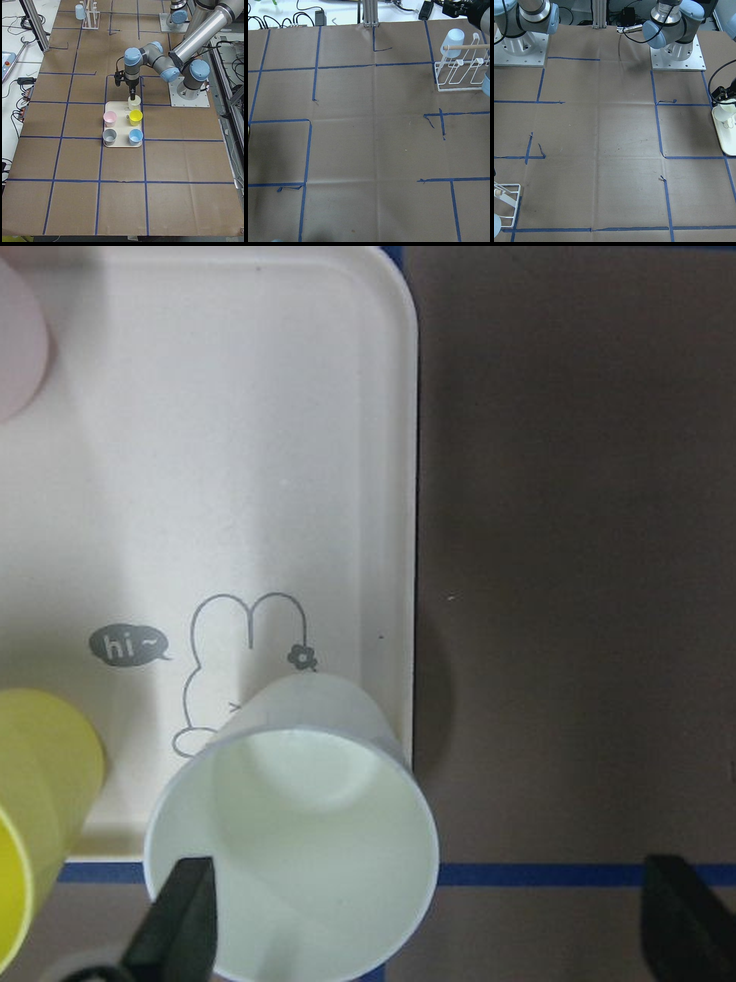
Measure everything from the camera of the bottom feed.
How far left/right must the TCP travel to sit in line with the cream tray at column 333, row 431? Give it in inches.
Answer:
Left: 1.2 inches
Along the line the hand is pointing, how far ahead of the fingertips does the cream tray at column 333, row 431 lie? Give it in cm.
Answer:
9.9 centimeters
